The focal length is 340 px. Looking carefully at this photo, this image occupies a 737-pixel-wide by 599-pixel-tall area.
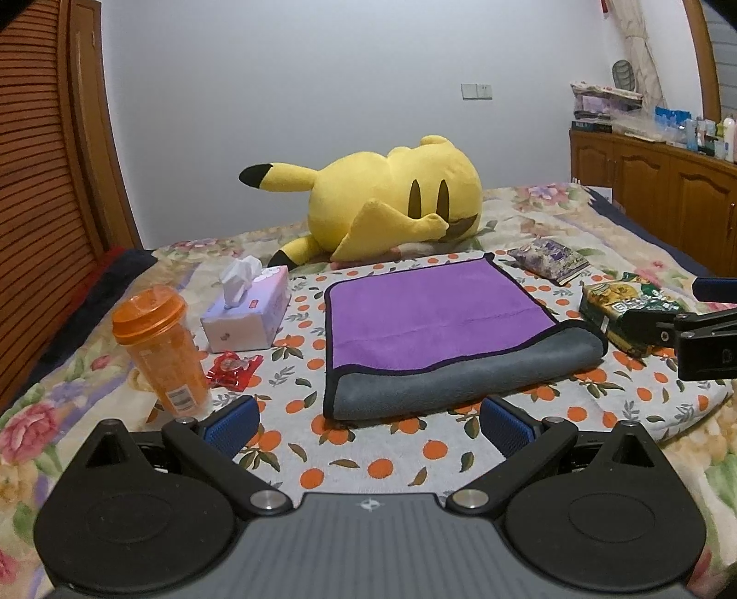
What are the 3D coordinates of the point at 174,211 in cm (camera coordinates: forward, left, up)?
(162.6, 110.9, 60.7)

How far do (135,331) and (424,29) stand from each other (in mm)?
1871

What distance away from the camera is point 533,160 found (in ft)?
5.465

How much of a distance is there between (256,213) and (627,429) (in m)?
1.869

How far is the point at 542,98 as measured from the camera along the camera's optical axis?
57.86 inches

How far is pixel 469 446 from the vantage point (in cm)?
27.0

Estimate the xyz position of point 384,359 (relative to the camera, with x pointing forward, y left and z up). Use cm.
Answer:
(38.4, -1.4, -4.5)

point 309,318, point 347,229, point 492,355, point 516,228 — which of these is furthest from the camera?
point 516,228

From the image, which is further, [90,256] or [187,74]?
[187,74]

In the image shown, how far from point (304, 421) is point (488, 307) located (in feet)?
0.940

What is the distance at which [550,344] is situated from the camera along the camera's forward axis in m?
0.342

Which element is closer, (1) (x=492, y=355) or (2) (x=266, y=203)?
(1) (x=492, y=355)

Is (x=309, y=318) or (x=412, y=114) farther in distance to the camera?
(x=412, y=114)

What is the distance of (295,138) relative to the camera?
5.020 feet

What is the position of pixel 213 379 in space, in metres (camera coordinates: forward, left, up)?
(0.380, 0.193, -0.073)

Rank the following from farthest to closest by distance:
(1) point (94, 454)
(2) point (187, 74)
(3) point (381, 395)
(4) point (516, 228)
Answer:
(2) point (187, 74)
(4) point (516, 228)
(3) point (381, 395)
(1) point (94, 454)

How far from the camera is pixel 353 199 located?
650 millimetres

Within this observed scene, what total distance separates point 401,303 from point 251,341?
8.52 inches

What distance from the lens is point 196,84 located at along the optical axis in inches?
50.71

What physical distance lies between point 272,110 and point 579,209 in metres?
1.450

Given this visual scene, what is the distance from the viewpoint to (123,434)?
0.239ft

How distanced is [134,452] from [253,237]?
0.987 meters

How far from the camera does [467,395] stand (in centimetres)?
31.2
